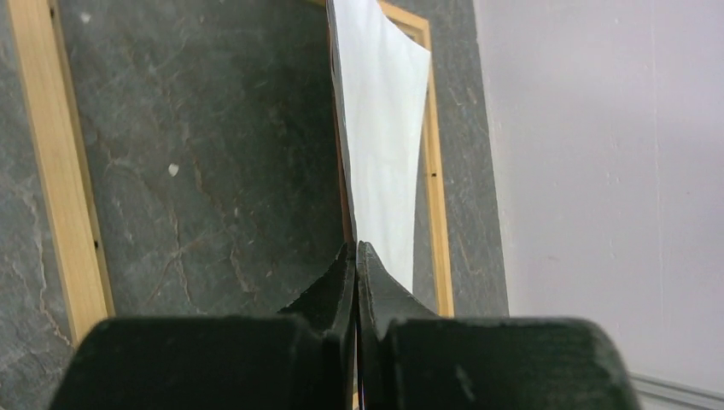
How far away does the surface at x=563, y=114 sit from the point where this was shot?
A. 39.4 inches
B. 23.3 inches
B. 23.3 inches
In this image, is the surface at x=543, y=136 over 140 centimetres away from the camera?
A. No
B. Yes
A. No
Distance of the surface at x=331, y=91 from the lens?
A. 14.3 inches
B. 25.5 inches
A. 14.3 inches
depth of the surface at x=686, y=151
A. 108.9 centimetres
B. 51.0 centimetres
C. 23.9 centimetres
B. 51.0 centimetres
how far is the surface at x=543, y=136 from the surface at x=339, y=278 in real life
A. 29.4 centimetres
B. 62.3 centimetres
B. 62.3 centimetres
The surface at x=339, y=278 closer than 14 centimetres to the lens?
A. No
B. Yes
B. Yes
